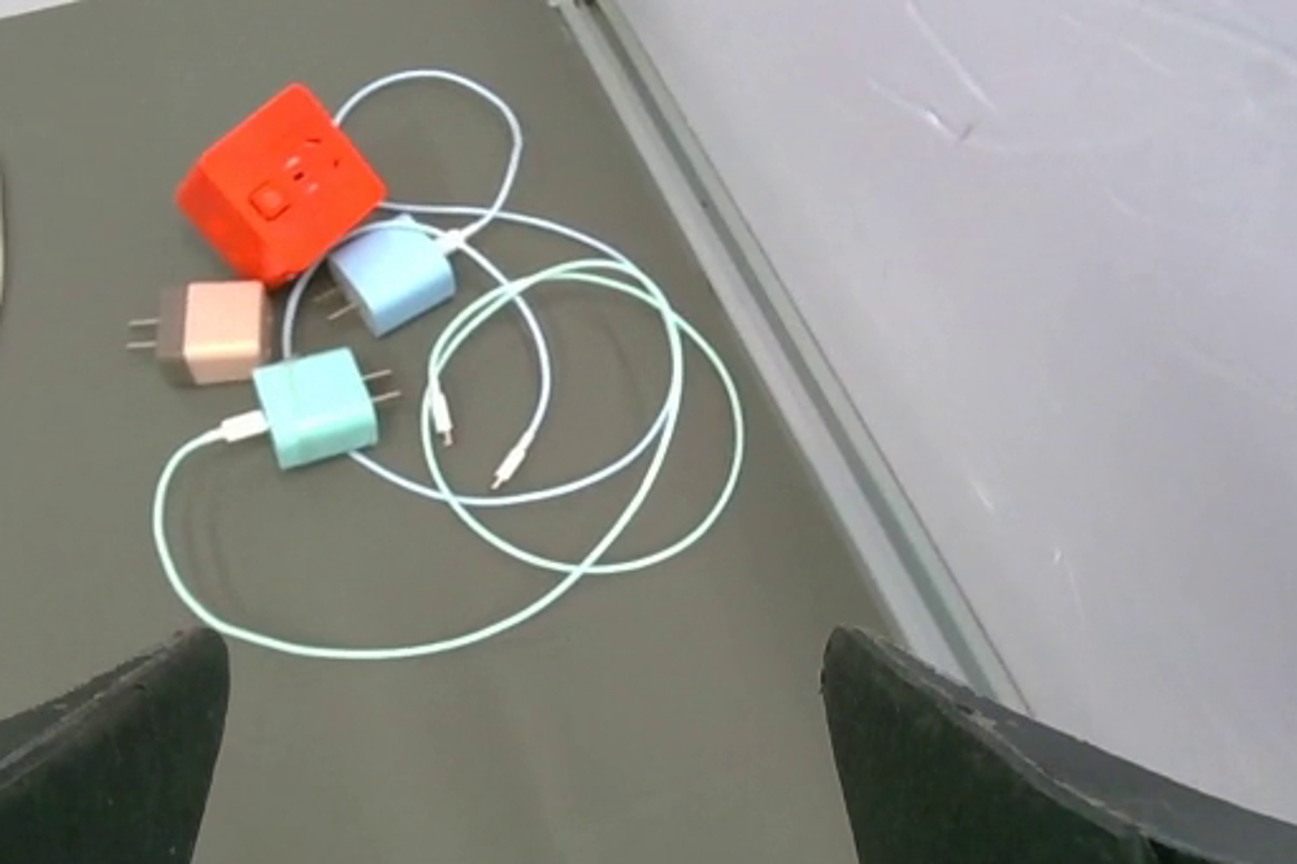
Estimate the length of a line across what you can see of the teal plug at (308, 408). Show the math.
Actual size ~ 4.4 cm
Opposite edges: (266, 422), (369, 389)
Apparent size = sqrt((369 - 266)**2 + (422 - 389)**2) = 108 px
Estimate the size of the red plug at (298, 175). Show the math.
Actual size ~ 7.7 cm
Opposite edges: (214, 245), (347, 135)
Apparent size = sqrt((347 - 214)**2 + (245 - 135)**2) = 173 px
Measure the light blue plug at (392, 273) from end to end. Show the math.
Actual size ~ 4.6 cm
Opposite edges: (351, 298), (438, 246)
Apparent size = sqrt((438 - 351)**2 + (298 - 246)**2) = 101 px
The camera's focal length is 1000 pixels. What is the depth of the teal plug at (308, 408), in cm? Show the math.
Distance = focal length * actual size / apparent size = 1000 * 4.4 / 108 = 40.7 cm
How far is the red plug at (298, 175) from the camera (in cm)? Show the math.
Distance = focal length * actual size / apparent size = 1000 * 7.7 / 173 = 44.5 cm
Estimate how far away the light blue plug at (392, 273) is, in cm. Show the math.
Distance = focal length * actual size / apparent size = 1000 * 4.6 / 101 = 45.5 cm
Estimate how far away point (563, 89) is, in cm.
53.0
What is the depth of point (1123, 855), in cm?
7.5
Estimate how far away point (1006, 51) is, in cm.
31.2
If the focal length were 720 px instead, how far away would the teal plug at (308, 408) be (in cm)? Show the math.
Distance = focal length * actual size / apparent size = 720 * 4.4 / 108 = 29.3 cm
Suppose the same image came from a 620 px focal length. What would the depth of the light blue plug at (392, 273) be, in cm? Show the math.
Distance = focal length * actual size / apparent size = 620 * 4.6 / 101 = 28.2 cm
